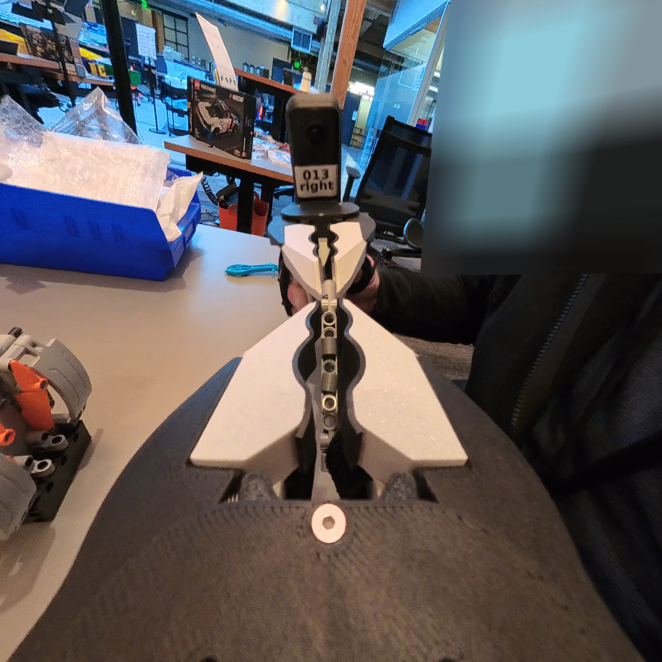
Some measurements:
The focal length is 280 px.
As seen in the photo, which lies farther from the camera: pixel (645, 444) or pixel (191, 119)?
Pixel (191, 119).
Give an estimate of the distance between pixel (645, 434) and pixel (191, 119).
I'd say 2002 mm.
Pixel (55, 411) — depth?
Maybe 225 mm.
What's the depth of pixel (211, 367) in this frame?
Roughly 294 mm from the viewpoint.
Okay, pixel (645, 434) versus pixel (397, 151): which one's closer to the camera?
I'd say pixel (645, 434).
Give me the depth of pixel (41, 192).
Around 288 mm.
